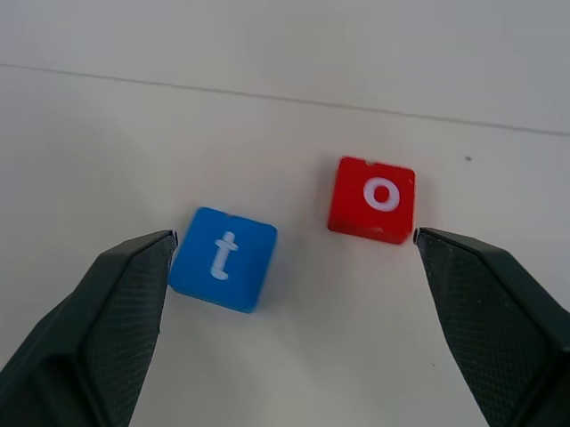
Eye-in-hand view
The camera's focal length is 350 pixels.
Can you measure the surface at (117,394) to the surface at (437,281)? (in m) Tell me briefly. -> Around 0.08 meters.
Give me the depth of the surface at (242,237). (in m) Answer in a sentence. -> I'd say 0.12 meters.
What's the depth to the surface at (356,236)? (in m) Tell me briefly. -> About 0.13 meters.
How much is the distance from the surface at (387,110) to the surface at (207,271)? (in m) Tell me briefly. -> About 0.11 meters apart.
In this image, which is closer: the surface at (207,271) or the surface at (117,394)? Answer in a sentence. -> That would be the surface at (117,394).
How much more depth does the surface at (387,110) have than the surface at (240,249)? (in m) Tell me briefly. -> Estimated 0.04 meters.
